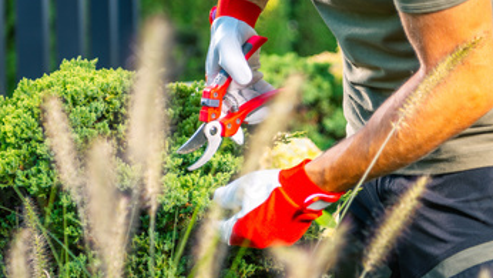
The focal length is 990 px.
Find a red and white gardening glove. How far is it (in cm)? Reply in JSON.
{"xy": [271, 207], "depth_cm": 113.5}
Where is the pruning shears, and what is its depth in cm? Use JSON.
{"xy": [225, 111], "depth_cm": 130.8}
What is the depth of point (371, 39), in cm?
115.7
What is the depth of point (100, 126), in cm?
130.6
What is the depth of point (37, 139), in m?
1.284
